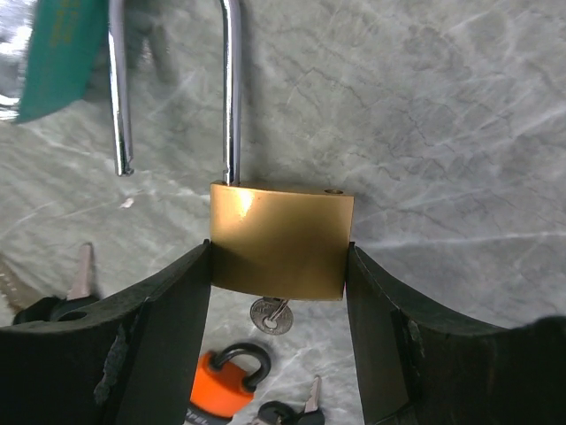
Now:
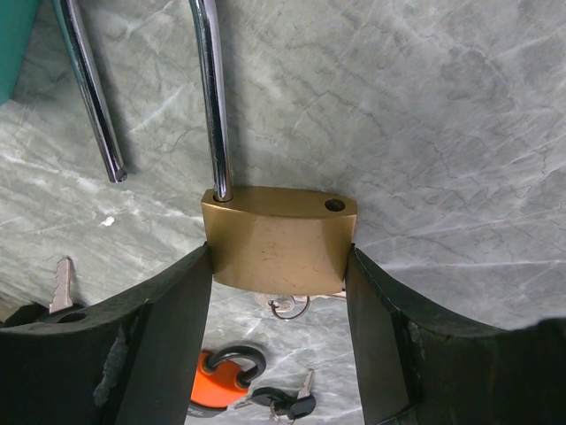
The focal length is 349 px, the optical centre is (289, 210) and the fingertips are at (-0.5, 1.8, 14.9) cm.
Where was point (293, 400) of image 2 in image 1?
[300, 415]
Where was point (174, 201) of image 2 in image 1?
[186, 179]
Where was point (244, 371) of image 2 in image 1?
[249, 375]
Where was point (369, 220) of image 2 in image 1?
[359, 192]
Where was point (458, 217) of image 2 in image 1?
[441, 187]
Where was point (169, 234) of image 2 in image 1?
[180, 214]
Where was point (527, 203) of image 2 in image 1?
[502, 169]
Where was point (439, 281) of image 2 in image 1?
[434, 260]
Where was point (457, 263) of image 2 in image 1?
[448, 238]
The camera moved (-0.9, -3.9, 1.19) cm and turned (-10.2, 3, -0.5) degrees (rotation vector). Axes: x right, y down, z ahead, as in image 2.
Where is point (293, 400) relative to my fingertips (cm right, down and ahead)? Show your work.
Match in image 1: (300, 415)
Lens distortion: small
Without the rotation = (300, 415) rotated by (10.2, -3, 0.5) degrees = (280, 339)
Shift in y = 339 - 400 = -61 px
Pixels from centre = 339 - 210 = 129 px
Depth = (focal length * move down - pixels from centre * move ahead) / shift = (349 * (-3.9) - 129 * 1.19) / (-61) = (-1361.1 - 153.51) / (-61) = -1514.61 / (-61) = 24.8 cm
Right of the camera = (x - centre x) * depth / focal length = (293 - 289) * 24.8 / 349 = 0.3 cm
Down from the camera = (y - centre y) * depth / focal length = (400 - 210) * 24.8 / 349 = 13.5 cm
Offset = (right, down, depth) - fingertips = (0.3, 13.5, 24.8) - (-0.5, 1.8, 14.9) = (0.8, 11.7, 9.9) cm
Between the fingers? no
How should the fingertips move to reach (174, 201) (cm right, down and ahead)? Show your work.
Match in image 1: (186, 179)
Lens distortion: small
Without the rotation = (186, 179) rotated by (10.2, -3, 0.5) degrees = (163, 112)
Shift in y = 112 - 201 = -89 px
Pixels from centre = 112 - 210 = -98 px
Depth = (focal length * move down - pixels from centre * move ahead) / shift = (349 * (-3.9) - (-98) * 1.19) / (-89) = (-1361.1 - (-116.62)) / (-89) = -1244.48 / (-89) = 14.0 cm
Right of the camera = (x - centre x) * depth / focal length = (174 - 289) * 14.0 / 349 = -4.6 cm
Down from the camera = (y - centre y) * depth / focal length = (201 - 210) * 14.0 / 349 = -0.4 cm
Offset = (right, down, depth) - fingertips = (-4.6, -0.4, 14.0) - (-0.5, 1.8, 14.9) = (-4.1, -2.2, -0.9) cm
Between the fingers? no
